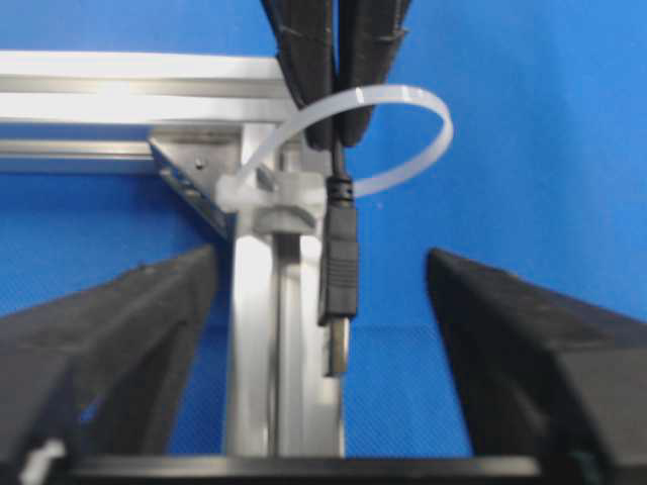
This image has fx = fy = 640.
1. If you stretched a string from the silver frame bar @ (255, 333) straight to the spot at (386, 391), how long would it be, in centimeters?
4.9 centimeters.
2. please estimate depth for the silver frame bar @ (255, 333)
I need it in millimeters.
166 millimeters.
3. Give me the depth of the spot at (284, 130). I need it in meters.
0.153 meters.
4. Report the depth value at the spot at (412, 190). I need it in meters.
0.228 meters.
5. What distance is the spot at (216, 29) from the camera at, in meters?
0.262 meters.
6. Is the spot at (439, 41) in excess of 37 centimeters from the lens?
Nope.
